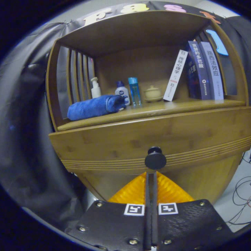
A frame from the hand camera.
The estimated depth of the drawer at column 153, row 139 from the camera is 0.213 m.
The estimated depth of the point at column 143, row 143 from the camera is 0.219 m.
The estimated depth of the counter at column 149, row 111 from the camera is 0.229 m.
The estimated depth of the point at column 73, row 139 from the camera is 0.257 m.
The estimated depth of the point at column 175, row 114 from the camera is 0.204 m.
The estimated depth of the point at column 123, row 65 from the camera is 0.533 m.
